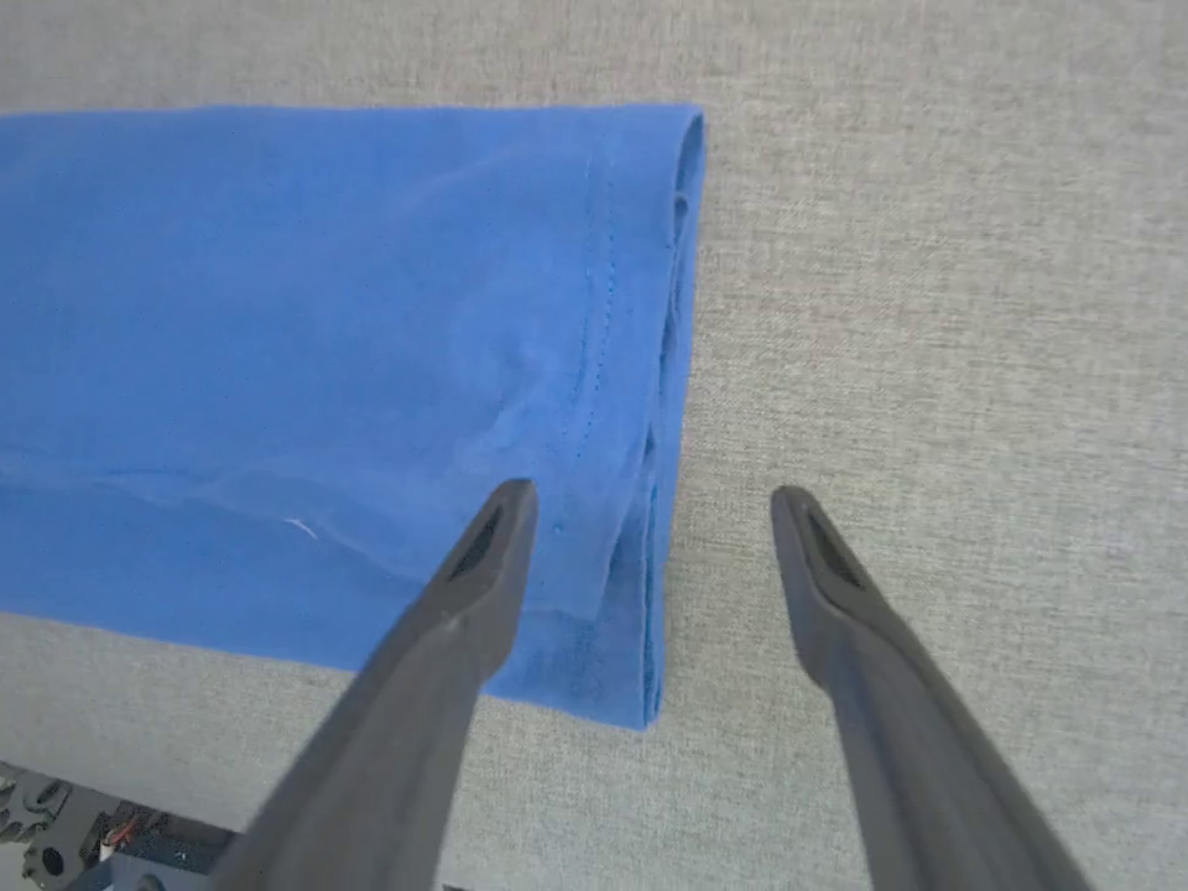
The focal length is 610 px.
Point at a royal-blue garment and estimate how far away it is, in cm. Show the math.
Position in the image: (230, 329)
Edge pixels: (271, 109), (271, 656)
Size in the image = 656 - 109 = 547 px
True size ≈ 14.5 cm
Distance from the camera = focal length * true size / size in the image = 610 * 14.5 / 547 = 16.2 cm
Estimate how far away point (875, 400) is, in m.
0.13
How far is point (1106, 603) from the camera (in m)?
0.13
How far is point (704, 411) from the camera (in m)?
0.14
